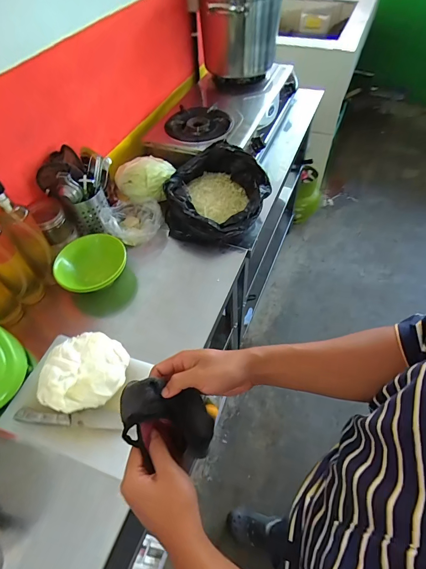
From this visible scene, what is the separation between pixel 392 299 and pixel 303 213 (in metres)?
0.675

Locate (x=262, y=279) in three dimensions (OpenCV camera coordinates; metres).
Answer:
(0.245, -0.024, 1.628)

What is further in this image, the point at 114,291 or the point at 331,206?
the point at 331,206

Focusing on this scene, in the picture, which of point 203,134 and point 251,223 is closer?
point 251,223

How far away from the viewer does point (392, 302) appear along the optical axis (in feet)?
5.294

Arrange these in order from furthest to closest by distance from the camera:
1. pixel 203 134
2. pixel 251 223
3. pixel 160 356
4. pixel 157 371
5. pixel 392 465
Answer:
pixel 203 134
pixel 251 223
pixel 160 356
pixel 157 371
pixel 392 465

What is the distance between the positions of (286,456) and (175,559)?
1.045m

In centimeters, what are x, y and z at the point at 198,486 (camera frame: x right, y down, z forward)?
(-5.4, 75.0, 121.1)

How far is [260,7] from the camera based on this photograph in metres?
0.947

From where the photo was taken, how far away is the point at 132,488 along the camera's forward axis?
0.382 meters

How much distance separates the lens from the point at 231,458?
1264 millimetres

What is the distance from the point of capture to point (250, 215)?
0.855 meters

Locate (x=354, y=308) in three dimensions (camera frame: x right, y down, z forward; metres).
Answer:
(0.701, 0.121, 1.610)

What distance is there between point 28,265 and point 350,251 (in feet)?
5.282

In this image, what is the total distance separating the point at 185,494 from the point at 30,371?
491mm

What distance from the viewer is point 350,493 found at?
33.6 centimetres

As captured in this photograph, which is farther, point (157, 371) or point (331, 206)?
point (331, 206)

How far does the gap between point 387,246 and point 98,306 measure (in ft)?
5.338

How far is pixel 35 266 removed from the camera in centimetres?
77.1

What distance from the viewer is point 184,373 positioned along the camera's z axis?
42.9cm

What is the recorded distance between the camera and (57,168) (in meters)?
0.728

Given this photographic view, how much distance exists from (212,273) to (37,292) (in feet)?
1.420

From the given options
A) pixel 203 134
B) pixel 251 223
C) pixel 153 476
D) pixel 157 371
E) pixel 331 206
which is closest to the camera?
pixel 153 476
